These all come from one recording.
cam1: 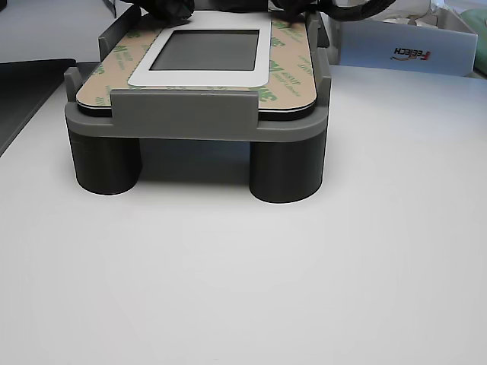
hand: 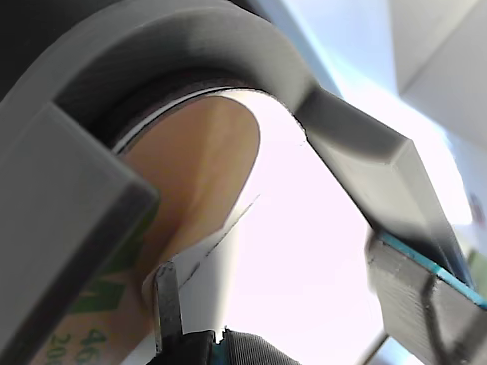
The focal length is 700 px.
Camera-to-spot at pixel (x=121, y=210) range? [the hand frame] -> 76mm.
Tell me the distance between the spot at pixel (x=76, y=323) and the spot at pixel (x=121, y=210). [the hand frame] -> 34mm.
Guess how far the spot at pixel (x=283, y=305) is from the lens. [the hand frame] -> 145mm.
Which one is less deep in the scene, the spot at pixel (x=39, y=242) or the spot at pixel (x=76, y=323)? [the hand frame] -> The spot at pixel (x=39, y=242).
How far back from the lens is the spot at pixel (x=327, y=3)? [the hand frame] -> 263mm.
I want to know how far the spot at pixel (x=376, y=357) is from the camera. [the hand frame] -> 198mm.
